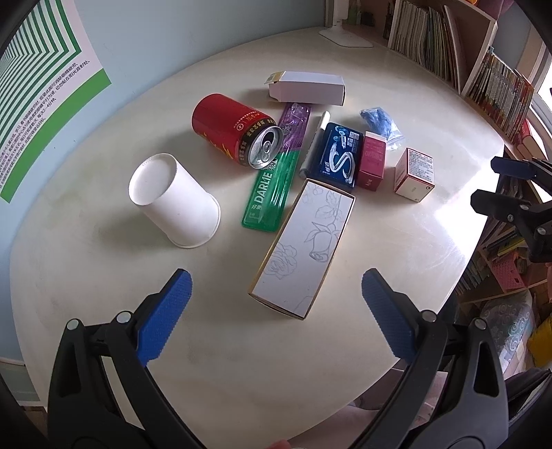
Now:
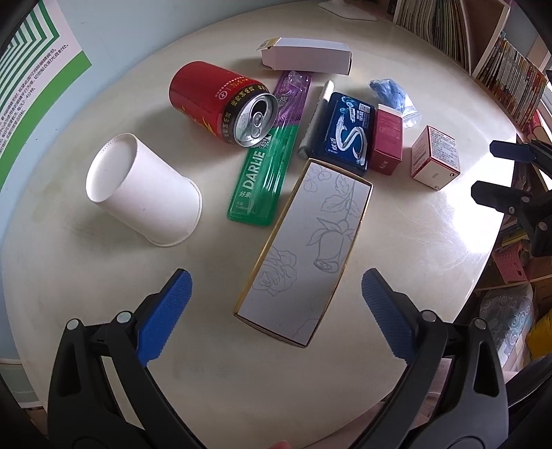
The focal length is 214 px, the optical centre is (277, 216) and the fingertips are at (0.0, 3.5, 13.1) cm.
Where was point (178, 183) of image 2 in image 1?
[203, 196]
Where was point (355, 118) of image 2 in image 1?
[346, 144]
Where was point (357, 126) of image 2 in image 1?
[347, 151]
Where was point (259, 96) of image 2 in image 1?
[268, 128]
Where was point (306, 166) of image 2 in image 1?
[304, 185]
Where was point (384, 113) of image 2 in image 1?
[370, 139]
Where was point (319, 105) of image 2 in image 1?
[316, 133]
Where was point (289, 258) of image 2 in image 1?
[291, 251]
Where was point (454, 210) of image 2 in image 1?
[433, 219]
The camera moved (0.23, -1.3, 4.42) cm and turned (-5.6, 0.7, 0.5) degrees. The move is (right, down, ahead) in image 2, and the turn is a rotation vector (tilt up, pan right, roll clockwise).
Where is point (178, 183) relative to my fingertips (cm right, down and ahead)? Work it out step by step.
In image 1: (203, 196)
Lens distortion: too large to triangulate
Depth ≈ 15.1 cm
Right of the camera ≈ -7.6 cm
Down from the camera ≈ -2.5 cm
From the fingertips = (right, down, depth) − fingertips = (-7.6, -2.5, 15.1) − (0.0, 3.5, 13.1) = (-7.6, -6.0, 2.0) cm
Would closing now pinch that exact spot? no
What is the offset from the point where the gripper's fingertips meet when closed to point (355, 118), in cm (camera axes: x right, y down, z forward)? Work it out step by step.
In image 1: (346, 144)
Lens distortion: too large to triangulate
Depth ≈ 18.2 cm
Right of the camera ≈ 7.6 cm
Down from the camera ≈ -9.6 cm
From the fingertips = (right, down, depth) − fingertips = (7.6, -9.6, 18.2) − (0.0, 3.5, 13.1) = (7.6, -13.1, 5.1) cm
Would closing now pinch that exact spot? no
